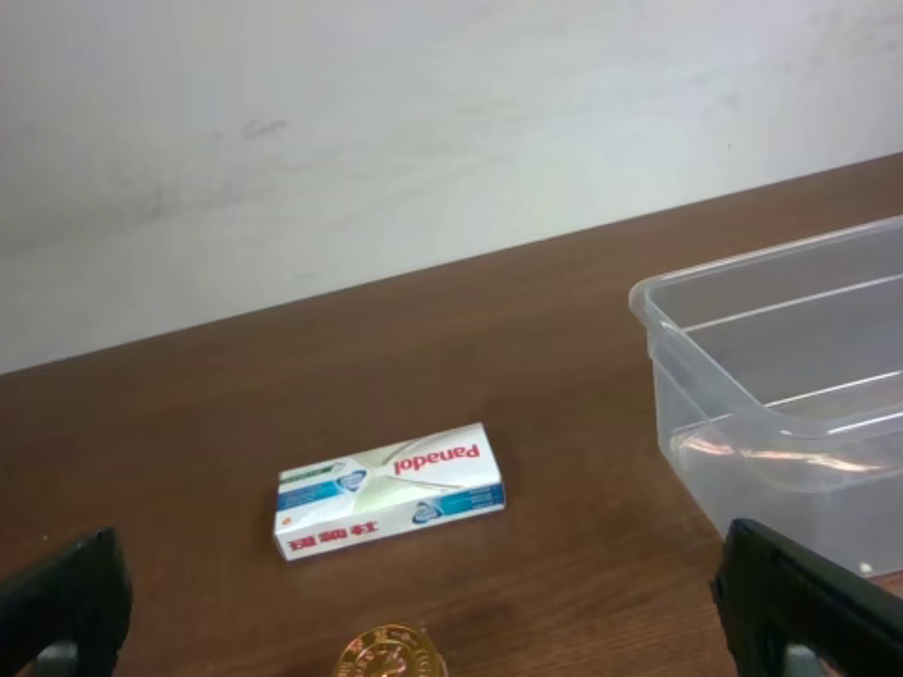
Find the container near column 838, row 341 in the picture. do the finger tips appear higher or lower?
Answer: lower
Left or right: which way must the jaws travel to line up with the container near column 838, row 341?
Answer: right
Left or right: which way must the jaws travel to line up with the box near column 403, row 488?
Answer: left
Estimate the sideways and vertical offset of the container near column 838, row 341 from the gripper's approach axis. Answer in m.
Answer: right 0.224 metres; down 0.074 metres
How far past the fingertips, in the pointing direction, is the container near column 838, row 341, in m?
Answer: 0.228 metres
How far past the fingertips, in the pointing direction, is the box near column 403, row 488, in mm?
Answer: 188 millimetres
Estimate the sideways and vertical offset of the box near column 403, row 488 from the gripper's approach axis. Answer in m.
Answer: left 0.014 metres; down 0.143 metres
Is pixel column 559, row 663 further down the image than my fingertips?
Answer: yes
